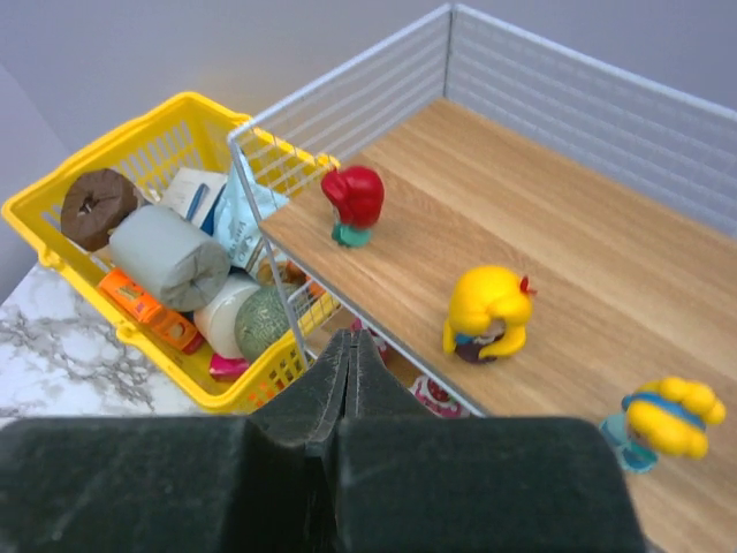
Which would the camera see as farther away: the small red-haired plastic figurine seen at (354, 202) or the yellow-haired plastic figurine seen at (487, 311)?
The small red-haired plastic figurine

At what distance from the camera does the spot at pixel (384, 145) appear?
Approximately 33.7 cm

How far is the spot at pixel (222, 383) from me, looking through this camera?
Approximately 65.9 cm

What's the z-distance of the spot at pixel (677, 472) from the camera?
Approximately 19.9 cm

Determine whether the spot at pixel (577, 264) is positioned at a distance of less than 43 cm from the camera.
Yes

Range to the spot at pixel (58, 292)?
Approximately 79.9 cm

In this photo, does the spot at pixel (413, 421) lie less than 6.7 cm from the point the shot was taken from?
Yes

